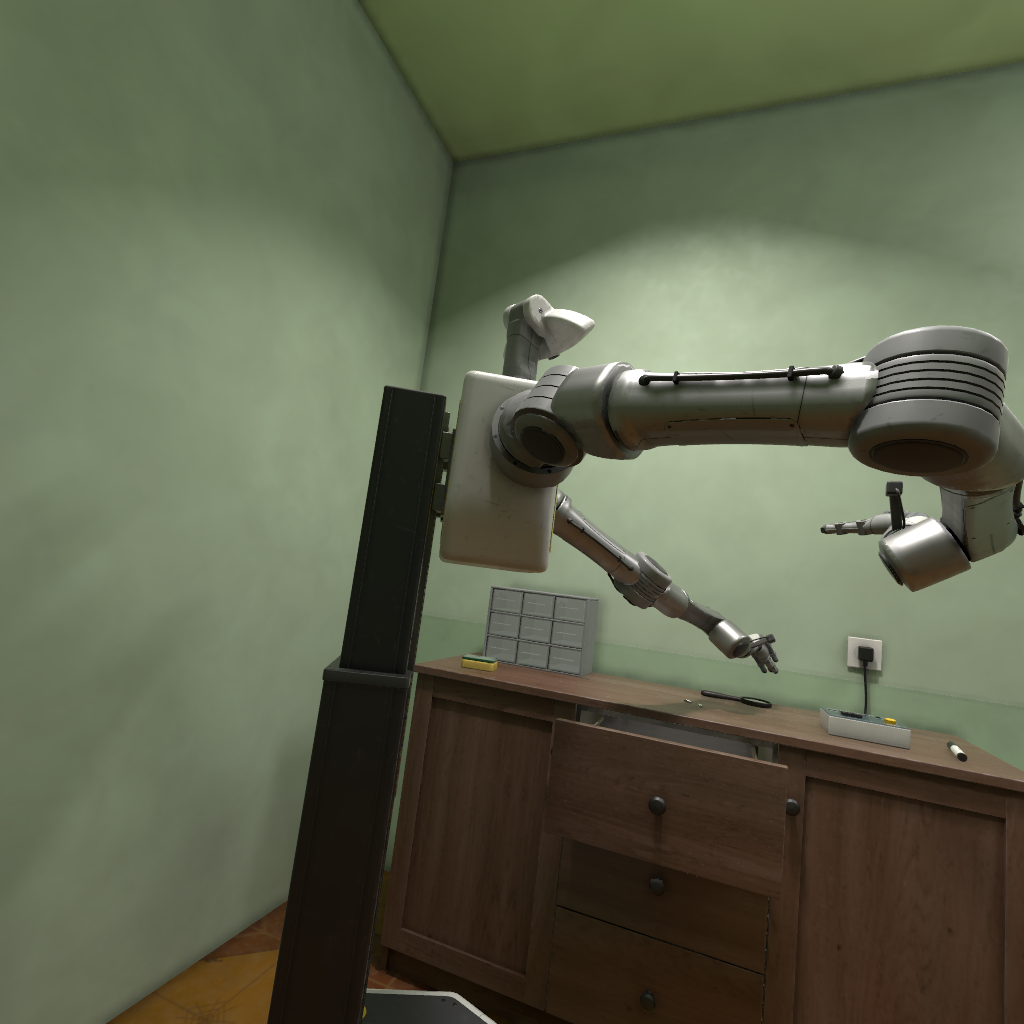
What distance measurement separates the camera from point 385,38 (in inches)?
72.91

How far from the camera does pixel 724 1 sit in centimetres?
161.2

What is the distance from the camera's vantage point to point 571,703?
4.578 ft

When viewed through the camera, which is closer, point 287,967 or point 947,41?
point 287,967

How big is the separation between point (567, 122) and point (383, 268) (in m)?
0.92

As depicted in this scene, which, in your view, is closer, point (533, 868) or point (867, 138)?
point (533, 868)

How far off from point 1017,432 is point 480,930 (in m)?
1.53

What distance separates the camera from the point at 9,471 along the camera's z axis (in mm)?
979

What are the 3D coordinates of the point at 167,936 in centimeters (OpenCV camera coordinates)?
(-83.3, 102.6, 133.7)

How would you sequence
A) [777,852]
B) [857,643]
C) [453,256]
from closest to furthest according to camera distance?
[777,852]
[857,643]
[453,256]

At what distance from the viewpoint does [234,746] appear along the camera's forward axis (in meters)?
1.49

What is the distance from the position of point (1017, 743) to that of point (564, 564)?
4.238 feet

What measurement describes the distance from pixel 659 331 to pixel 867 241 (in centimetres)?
67.3

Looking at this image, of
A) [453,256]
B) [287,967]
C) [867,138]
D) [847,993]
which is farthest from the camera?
[453,256]

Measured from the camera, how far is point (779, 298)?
181.2 centimetres

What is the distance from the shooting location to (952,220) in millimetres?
1674

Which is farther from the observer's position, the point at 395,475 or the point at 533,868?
the point at 533,868

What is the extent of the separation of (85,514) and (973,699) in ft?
7.10

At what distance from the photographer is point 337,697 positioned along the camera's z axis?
764 mm

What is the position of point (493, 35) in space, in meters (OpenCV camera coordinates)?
(-0.060, -1.548, 1.797)

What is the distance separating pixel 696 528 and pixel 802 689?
0.56 metres

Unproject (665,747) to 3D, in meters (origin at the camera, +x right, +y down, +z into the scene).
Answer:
(0.311, 0.477, 1.120)

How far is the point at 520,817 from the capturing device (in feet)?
4.60
